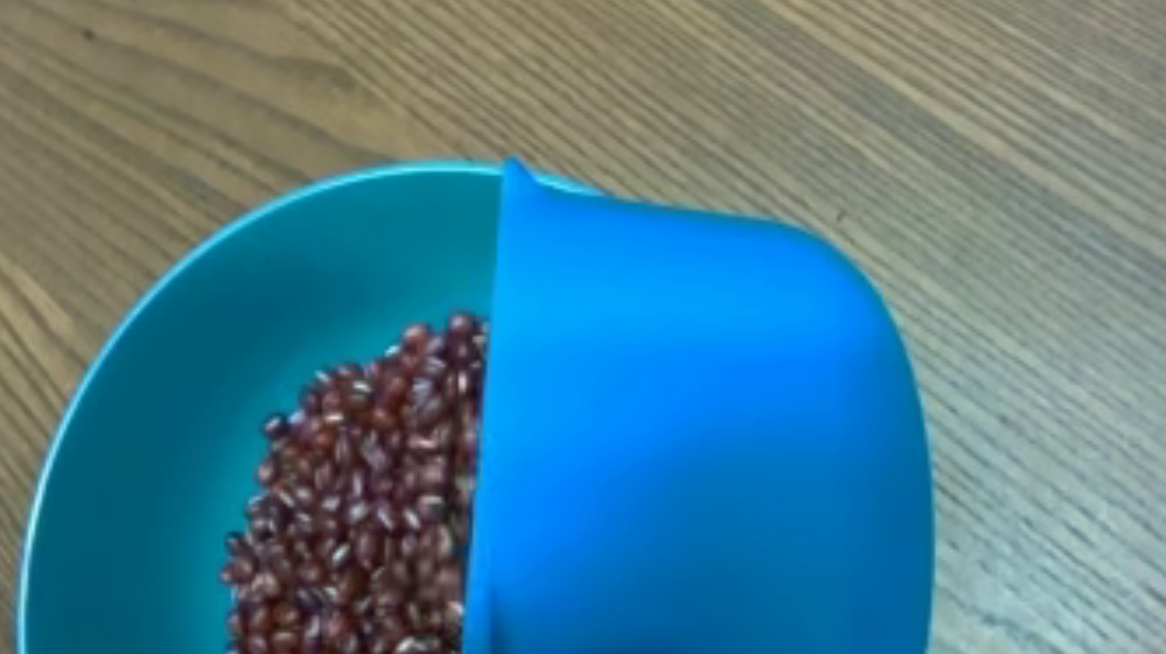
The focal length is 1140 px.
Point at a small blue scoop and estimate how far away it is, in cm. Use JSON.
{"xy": [702, 505], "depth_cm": 10.1}
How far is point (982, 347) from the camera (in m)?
0.29
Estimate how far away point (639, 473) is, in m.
0.10
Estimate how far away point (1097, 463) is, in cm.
28.2
